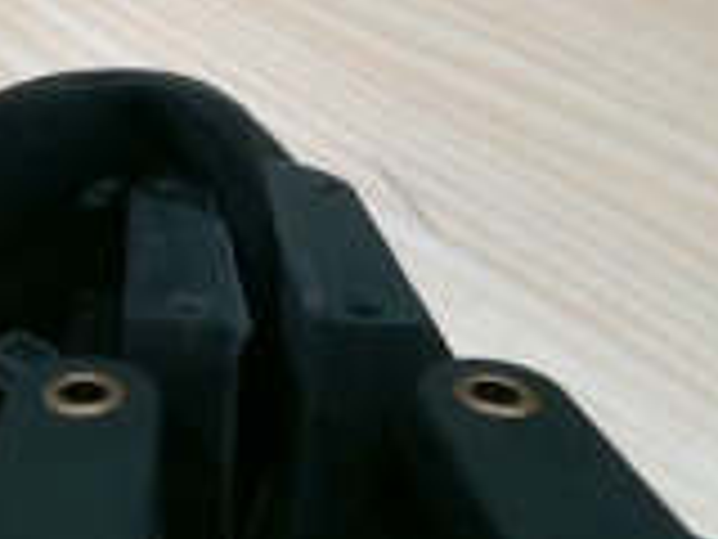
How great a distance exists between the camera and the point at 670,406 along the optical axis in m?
0.238

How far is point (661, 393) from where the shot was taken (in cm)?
24.0

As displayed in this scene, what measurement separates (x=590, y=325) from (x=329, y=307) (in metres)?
0.175

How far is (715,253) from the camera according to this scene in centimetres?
26.6

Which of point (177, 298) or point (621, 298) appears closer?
point (177, 298)

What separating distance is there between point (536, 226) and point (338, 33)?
0.082 m

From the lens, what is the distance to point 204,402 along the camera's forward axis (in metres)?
0.079

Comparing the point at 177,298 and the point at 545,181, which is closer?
the point at 177,298

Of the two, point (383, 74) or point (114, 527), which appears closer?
point (114, 527)

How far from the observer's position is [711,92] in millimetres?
301

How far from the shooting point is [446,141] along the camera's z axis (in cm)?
27.2

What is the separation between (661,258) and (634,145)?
37 mm

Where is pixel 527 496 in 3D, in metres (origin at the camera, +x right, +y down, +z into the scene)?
(0.010, 0.014, 0.067)

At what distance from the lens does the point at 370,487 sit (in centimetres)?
8.3

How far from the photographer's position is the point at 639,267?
0.851ft

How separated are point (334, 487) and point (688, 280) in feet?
0.640

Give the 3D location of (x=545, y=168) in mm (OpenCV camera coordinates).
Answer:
(47, -27, 273)

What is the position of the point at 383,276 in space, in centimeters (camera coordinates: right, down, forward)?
(0.2, 0.0, 8.8)

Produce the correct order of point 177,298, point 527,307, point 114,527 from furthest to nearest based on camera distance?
point 527,307
point 177,298
point 114,527

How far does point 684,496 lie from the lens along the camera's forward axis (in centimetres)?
22.7

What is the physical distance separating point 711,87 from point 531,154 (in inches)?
2.51

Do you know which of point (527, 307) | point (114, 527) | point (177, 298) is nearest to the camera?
point (114, 527)

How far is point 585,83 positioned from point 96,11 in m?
0.143
